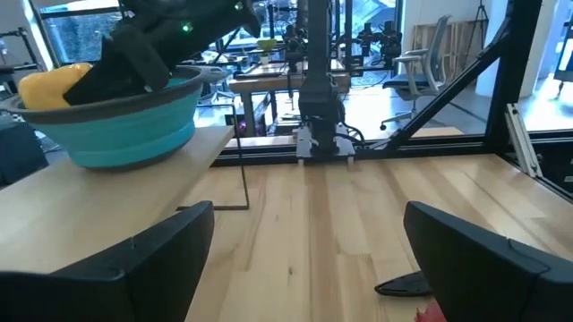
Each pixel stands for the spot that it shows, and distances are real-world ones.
distance from pixel 283,212 to pixel 368,190? Answer in a sentence.
Answer: Taking depth into account, pixel 283,212 and pixel 368,190 are 0.161 m apart.
Depth ordering question: pixel 283,212 in front of pixel 405,169 relative to the camera? True or false?
Answer: true
Not the pixel distance, the real one: how far is pixel 173,21 from pixel 500,303? Answer in a sentence.
Answer: The real-world distance between pixel 173,21 and pixel 500,303 is approximately 0.325 m.
What distance separates pixel 331,98 from pixel 405,169? Answer in a sentence.
Answer: The Euclidean distance from pixel 331,98 to pixel 405,169 measures 0.203 m.
